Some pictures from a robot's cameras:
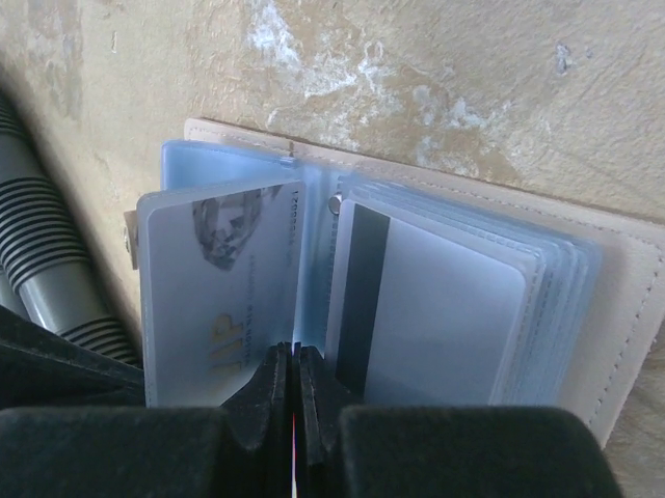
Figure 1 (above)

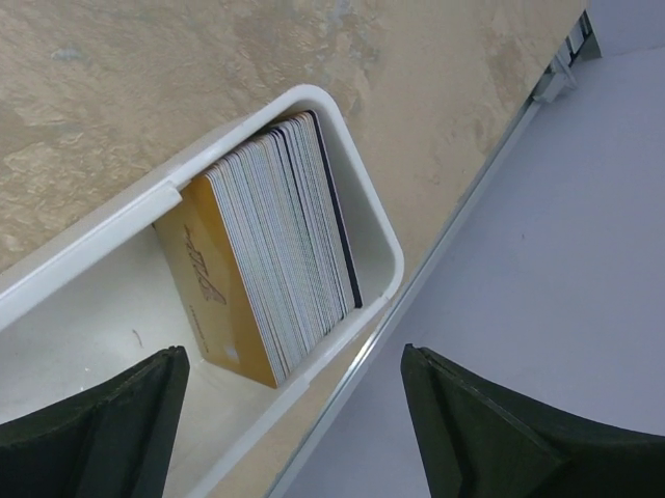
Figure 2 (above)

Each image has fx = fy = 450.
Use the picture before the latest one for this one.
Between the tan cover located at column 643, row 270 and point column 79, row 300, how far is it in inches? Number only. 10.0
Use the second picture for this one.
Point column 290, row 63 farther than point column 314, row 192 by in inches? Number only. 2.0
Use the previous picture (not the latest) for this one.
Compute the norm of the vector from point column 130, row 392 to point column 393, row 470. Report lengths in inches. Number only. 4.5
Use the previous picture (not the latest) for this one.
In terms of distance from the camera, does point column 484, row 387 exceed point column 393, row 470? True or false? True.
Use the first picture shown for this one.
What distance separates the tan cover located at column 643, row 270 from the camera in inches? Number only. 3.7
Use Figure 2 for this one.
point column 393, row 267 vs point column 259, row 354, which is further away point column 393, row 267
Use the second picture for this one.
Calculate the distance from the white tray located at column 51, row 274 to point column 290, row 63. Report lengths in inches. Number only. 6.2
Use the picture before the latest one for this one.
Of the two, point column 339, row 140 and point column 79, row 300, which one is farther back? point column 79, row 300
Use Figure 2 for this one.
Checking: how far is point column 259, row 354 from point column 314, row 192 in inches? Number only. 2.6
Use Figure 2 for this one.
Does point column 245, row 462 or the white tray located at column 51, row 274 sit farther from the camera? point column 245, row 462
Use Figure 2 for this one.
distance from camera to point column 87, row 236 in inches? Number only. 4.8
